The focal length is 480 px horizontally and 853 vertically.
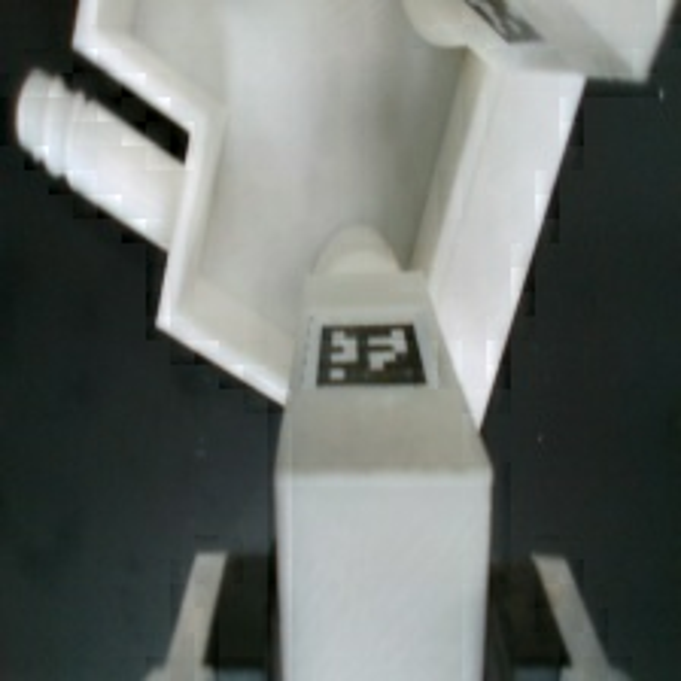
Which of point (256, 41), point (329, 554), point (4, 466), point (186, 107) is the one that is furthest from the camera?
point (4, 466)

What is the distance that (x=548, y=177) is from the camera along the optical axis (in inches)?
4.90

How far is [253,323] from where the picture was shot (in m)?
0.150

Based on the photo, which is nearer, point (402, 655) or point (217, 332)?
point (402, 655)

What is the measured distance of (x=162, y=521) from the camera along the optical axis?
0.171 meters

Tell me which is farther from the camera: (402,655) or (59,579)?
(59,579)

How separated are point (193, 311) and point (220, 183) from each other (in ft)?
0.090

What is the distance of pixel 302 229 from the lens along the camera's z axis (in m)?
0.153

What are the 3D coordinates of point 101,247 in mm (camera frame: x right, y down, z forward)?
(-78, -16, 155)

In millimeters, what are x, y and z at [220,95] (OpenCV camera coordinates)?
(-38, -41, 145)

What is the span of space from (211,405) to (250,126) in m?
0.055

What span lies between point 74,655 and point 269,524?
79mm

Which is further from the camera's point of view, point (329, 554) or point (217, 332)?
point (217, 332)

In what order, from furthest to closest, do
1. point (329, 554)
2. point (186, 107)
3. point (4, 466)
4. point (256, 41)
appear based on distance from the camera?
point (4, 466) > point (256, 41) > point (186, 107) > point (329, 554)

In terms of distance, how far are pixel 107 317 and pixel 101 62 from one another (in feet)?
0.182

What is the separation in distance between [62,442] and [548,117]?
0.163 m

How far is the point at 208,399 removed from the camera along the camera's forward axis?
16.4 cm

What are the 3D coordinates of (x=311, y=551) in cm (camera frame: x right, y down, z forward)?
(-0.5, 1.7, 6.5)

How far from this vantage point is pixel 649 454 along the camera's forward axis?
174 millimetres

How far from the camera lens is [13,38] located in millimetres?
143

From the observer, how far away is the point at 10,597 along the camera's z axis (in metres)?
0.174

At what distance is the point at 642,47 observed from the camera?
6.3cm

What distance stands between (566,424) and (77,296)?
0.168 meters
